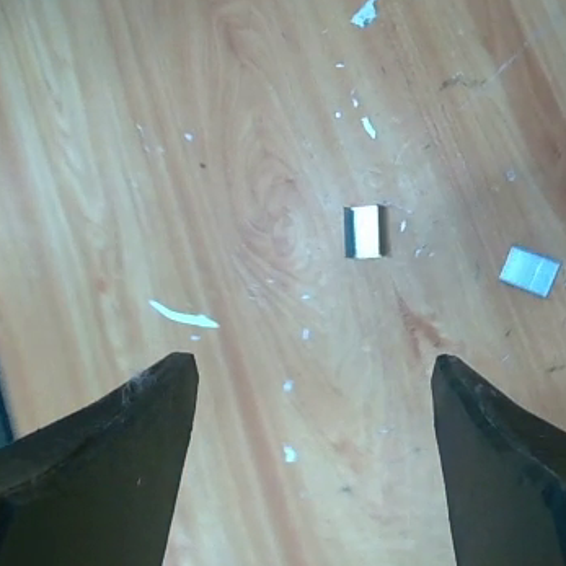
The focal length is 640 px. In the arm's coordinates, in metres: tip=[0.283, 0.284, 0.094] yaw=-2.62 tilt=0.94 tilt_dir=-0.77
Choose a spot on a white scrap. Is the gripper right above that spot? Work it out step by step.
White scrap: at (198, 320)
Going straight down, the gripper lands at: (402, 348)
Error right in the image ≈ -0.086 m
Error up in the image ≈ 0.009 m
Image right, in the arm's axes = (cos(yaw), sin(yaw)) = (cos(-2.62), sin(-2.62)) = (-0.867, -0.498)
Image up, in the arm's axes = (-sin(yaw), cos(yaw)) = (0.498, -0.867)
Move = error right · image right + error up · image up = -0.086 · (-0.867, -0.498) + 0.009 · (0.498, -0.867) = (0.079, 0.035) m
Target = tip + move = (0.283, 0.284) + (0.079, 0.035) = (0.362, 0.319) m
Length of the move = √(0.079² + 0.035²) = 0.086 m
Lined up (within 0.02 m)? 0.086 ≥ 0.02, so no
